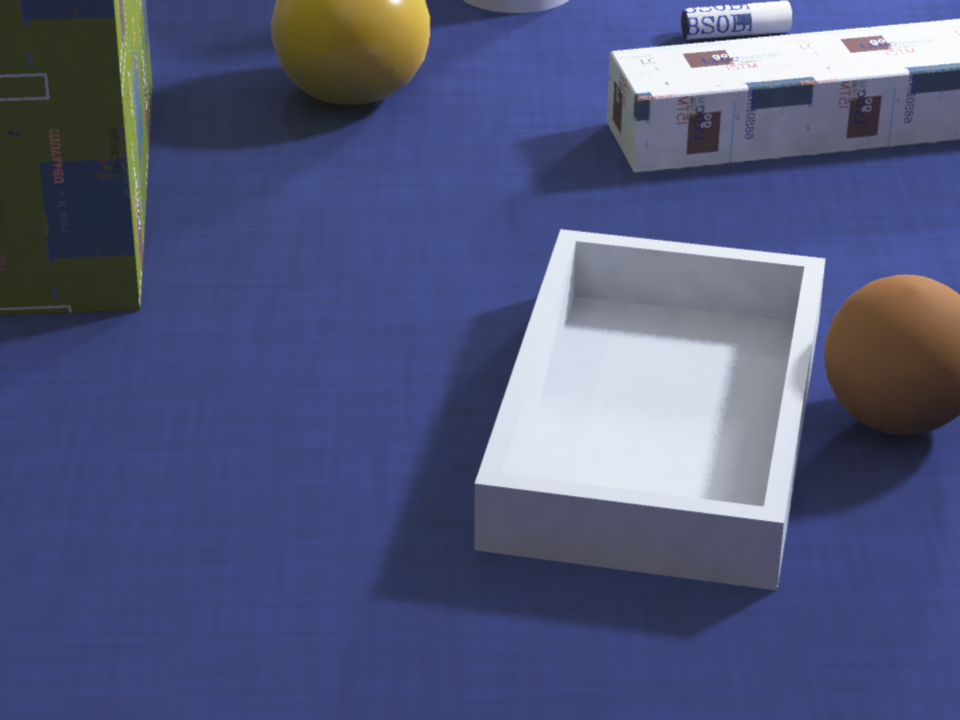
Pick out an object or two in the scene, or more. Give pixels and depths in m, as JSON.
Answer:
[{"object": "battery", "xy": [736, 20], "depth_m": 1.114}]

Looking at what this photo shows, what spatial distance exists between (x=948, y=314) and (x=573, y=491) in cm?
15.1

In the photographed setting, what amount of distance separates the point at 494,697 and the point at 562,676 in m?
0.024

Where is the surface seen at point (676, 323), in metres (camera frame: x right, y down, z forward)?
(0.075, -0.014, 0.914)

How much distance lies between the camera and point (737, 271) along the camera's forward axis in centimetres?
90.9

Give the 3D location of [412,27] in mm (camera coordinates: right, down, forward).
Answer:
(-29, -143, 1035)

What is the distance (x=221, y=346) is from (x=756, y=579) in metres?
0.234

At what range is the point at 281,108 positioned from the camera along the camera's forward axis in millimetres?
1061

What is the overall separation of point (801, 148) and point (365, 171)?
18.6 cm

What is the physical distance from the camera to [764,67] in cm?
102.0

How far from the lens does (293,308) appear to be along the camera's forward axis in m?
0.926

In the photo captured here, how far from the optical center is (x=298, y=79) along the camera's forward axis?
1.044 metres

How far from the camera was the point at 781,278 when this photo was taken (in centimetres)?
90.7

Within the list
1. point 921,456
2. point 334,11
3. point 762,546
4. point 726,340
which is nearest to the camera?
point 762,546

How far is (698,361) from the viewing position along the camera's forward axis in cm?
89.3

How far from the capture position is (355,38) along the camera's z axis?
1.022 meters

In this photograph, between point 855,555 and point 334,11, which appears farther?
point 334,11
